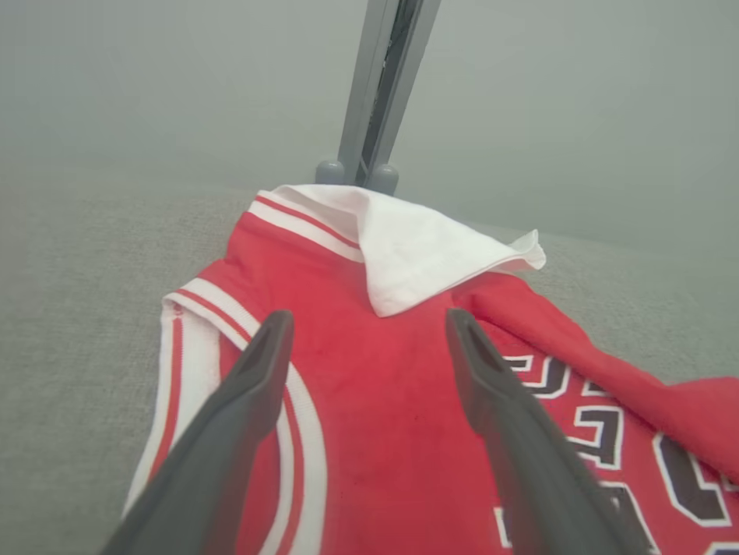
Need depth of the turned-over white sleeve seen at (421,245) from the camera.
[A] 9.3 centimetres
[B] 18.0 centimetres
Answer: B
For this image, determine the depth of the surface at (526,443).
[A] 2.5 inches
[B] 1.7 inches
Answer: A
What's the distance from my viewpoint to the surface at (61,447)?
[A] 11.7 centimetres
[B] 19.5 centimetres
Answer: A
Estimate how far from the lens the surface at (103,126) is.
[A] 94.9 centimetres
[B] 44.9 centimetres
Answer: B
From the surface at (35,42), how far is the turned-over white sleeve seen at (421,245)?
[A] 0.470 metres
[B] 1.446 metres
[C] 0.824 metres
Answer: A
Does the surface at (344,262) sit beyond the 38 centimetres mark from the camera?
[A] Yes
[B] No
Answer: B
